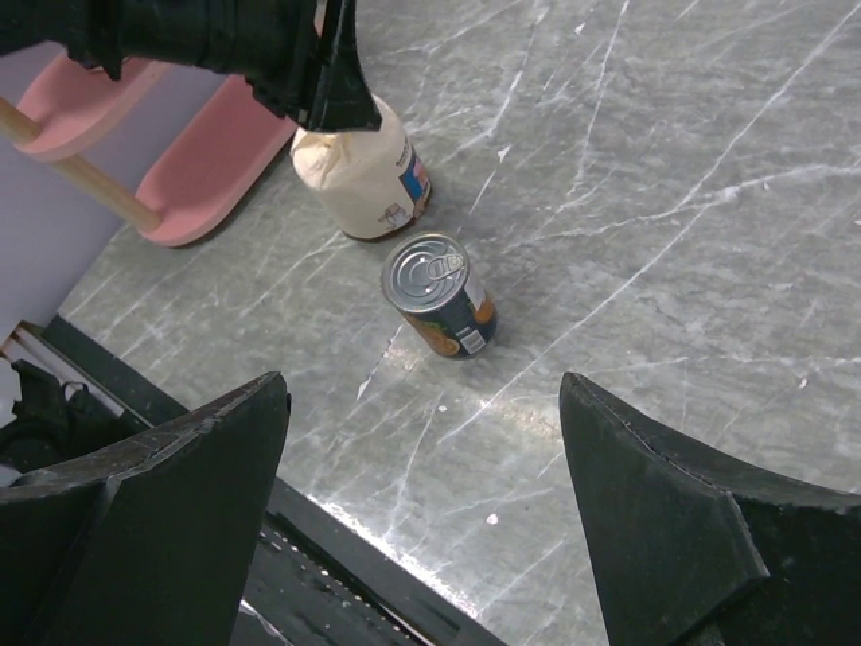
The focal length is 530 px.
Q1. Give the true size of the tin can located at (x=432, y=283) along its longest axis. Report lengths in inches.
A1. 5 in

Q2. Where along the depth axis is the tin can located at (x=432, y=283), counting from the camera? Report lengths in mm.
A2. 421 mm

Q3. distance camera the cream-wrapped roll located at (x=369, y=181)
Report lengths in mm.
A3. 511 mm

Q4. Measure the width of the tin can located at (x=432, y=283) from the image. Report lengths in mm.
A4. 67 mm

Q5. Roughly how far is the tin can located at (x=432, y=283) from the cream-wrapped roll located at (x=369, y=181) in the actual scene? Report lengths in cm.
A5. 15 cm

